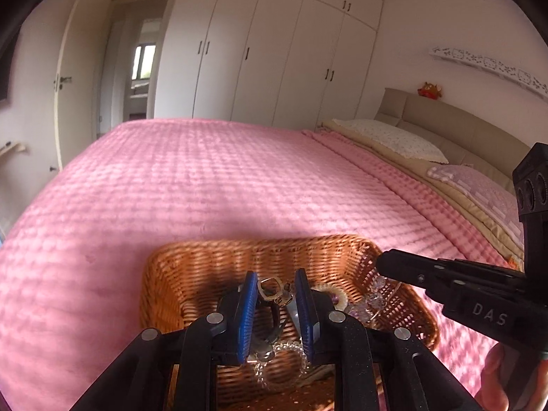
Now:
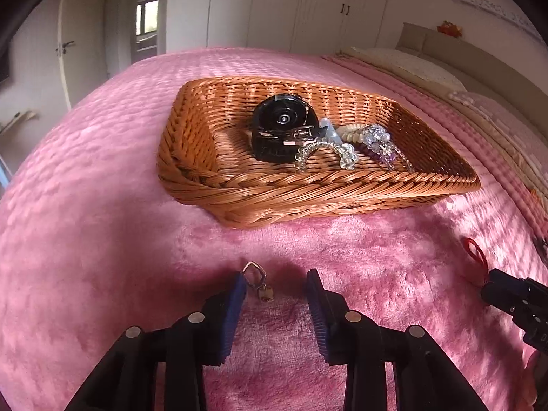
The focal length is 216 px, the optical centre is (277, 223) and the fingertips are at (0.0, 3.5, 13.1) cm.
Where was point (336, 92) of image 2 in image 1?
[307, 247]
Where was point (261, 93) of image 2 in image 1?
[228, 260]
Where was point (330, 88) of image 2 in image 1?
[300, 245]
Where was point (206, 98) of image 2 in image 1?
[173, 269]
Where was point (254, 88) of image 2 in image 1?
[220, 256]
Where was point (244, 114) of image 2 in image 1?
[212, 281]
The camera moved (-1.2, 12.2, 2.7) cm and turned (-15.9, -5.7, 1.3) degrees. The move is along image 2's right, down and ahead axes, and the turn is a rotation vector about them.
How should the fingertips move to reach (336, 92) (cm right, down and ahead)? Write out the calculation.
Match in image 1: (307, 247)
Lens distortion: too large to triangulate
Estimated depth ≈ 23.1 cm
Right of the camera ≈ 7.6 cm
Down from the camera ≈ -16.7 cm
From the fingertips = (right, down, depth) - fingertips = (7.6, -16.7, 23.1) - (0.0, 3.5, 13.1) = (7.6, -20.2, 10.0) cm
Between the fingers? no
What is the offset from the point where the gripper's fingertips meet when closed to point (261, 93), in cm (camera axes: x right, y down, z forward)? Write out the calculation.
Match in image 1: (228, 260)
Lens distortion: too large to triangulate
Estimated depth ≈ 21.1 cm
Right of the camera ≈ -1.7 cm
Down from the camera ≈ -14.7 cm
From the fingertips = (right, down, depth) - fingertips = (-1.7, -14.7, 21.1) - (0.0, 3.5, 13.1) = (-1.7, -18.2, 8.0) cm
Between the fingers? no
